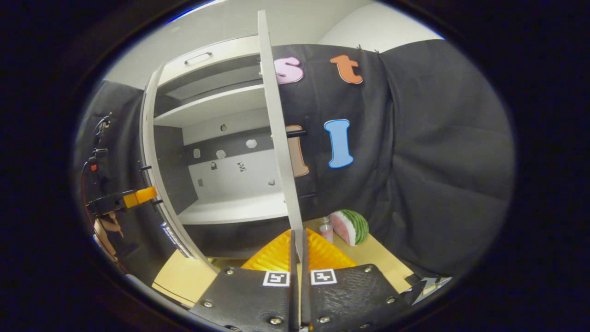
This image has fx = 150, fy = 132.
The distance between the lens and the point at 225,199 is 585 millimeters.
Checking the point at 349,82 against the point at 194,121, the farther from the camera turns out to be the point at 349,82.
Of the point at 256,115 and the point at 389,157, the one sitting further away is the point at 389,157.
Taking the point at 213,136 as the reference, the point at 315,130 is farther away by 183 millimeters.
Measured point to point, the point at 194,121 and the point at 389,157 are 1017 millimeters apart.
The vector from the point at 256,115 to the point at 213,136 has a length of 211 millimeters.
